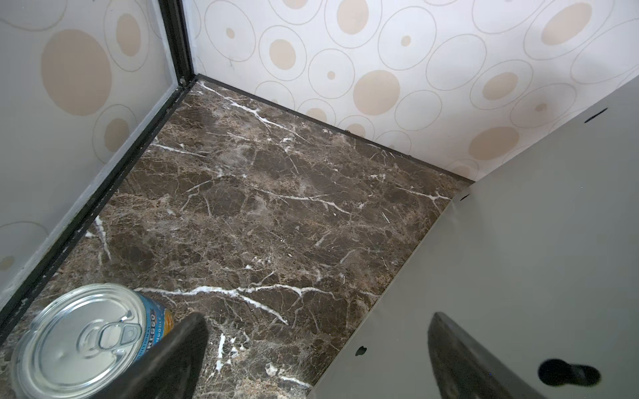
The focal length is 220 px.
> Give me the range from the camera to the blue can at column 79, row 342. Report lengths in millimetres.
188 mm
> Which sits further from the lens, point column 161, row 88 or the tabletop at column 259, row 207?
Point column 161, row 88
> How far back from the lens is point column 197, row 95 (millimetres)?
482 mm
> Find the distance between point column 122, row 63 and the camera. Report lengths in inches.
14.7 in
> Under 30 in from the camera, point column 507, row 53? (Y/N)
Y
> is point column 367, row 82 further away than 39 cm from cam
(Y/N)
Y
